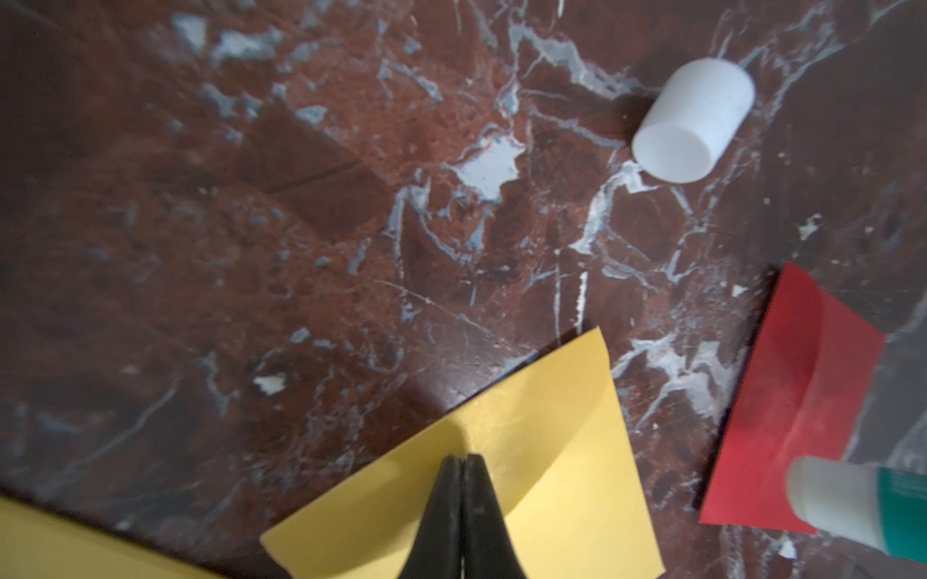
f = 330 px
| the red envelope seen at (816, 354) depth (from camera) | 0.144 metres |
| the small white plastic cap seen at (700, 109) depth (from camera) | 0.088 metres |
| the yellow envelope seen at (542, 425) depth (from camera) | 0.107 metres |
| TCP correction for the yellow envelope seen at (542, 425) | 0.027 metres right / 0.002 metres up |
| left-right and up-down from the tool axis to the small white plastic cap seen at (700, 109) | 0.065 metres right / 0.089 metres up |
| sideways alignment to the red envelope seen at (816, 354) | 0.158 metres right |
